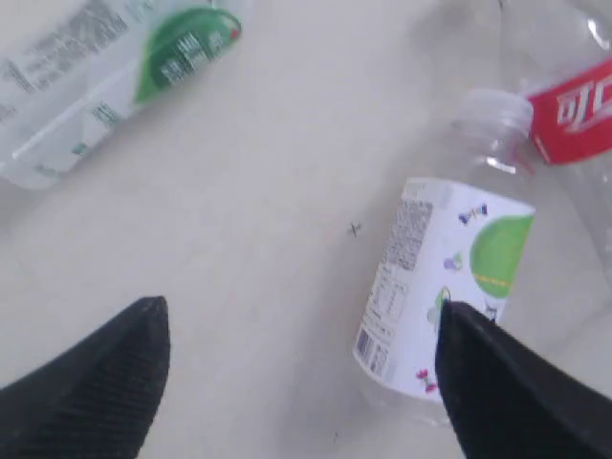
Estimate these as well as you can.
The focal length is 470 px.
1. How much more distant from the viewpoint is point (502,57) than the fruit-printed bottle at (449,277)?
0.060 m
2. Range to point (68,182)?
0.265 m
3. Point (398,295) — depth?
0.244 m
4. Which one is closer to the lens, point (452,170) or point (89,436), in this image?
point (89,436)
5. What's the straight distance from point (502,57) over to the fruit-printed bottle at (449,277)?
0.150 m
